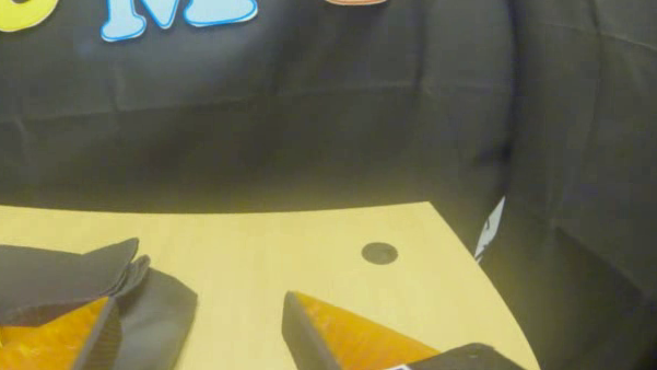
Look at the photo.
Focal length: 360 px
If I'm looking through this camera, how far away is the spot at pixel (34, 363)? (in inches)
About 2.6 inches from the camera.
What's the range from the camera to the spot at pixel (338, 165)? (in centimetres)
The spot at pixel (338, 165) sits about 75.0 centimetres away.
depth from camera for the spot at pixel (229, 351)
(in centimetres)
Depth: 32.5 centimetres.
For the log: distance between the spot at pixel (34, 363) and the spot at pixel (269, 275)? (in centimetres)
Straight line: 39.5 centimetres.
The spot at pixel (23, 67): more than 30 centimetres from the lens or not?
Yes
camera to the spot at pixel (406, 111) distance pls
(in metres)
Around 0.729 metres.
